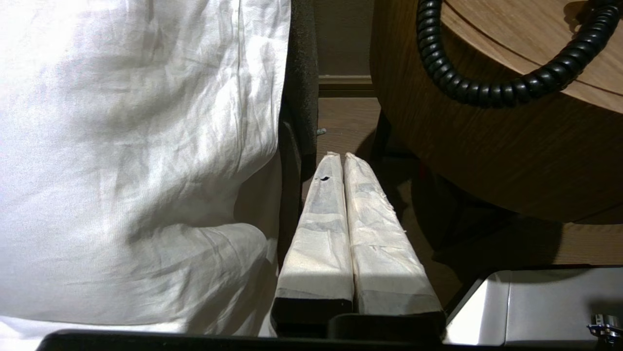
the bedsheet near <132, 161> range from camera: 6.3 inches.
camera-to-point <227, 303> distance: 8.8 inches.
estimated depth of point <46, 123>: 5.4 inches.
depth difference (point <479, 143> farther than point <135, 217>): 4.0 inches.
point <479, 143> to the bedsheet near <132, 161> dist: 9.6 inches.
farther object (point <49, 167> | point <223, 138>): Point <223, 138>.
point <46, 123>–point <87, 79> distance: 1.0 inches.
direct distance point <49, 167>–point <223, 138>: 3.6 inches.
